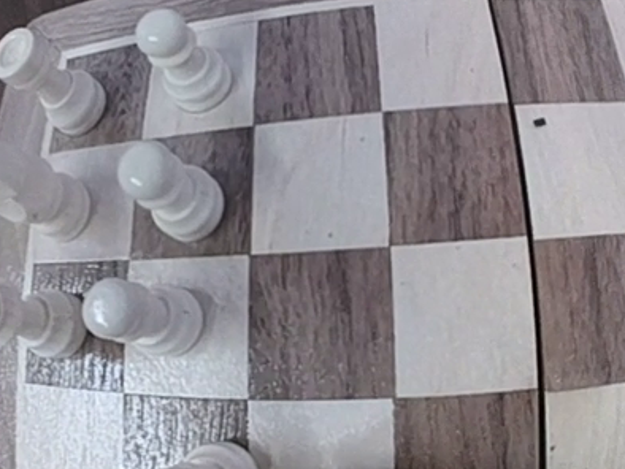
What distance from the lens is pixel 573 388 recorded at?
94 millimetres

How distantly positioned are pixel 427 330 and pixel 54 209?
0.282 feet

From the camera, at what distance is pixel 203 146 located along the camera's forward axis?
0.407ft

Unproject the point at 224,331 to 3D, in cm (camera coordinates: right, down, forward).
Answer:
(-1.9, 2.1, 11.1)

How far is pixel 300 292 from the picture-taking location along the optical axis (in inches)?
4.34

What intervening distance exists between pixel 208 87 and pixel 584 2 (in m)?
0.096

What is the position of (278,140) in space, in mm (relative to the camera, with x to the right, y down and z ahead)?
(-8, -21, 120)

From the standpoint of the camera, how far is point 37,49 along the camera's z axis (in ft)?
0.350

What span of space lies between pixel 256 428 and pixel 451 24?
10.1 cm

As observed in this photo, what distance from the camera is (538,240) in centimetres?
10.3

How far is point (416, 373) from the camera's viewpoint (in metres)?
0.102

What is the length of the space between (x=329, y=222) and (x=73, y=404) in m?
0.074

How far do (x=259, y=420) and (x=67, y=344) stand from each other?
0.048m

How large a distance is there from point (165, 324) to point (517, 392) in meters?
0.070

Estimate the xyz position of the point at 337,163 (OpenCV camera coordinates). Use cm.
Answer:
(0.5, -1.5, 11.6)

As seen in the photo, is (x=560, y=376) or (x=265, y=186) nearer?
(x=560, y=376)

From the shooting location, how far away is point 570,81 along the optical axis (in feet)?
0.361

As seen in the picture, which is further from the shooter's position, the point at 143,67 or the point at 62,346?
the point at 143,67

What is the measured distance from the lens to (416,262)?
0.351ft

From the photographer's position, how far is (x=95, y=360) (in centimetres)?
11.6
